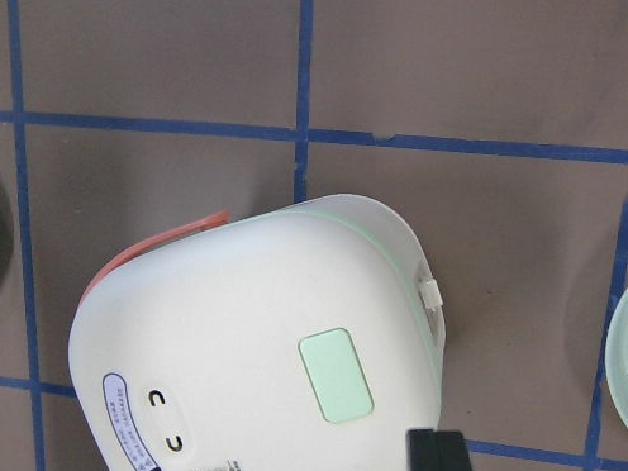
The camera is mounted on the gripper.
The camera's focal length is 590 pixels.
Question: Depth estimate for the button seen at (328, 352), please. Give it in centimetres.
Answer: 27.7

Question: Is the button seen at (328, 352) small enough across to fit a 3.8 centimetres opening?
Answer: Yes.

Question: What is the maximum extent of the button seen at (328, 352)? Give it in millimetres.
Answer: 44

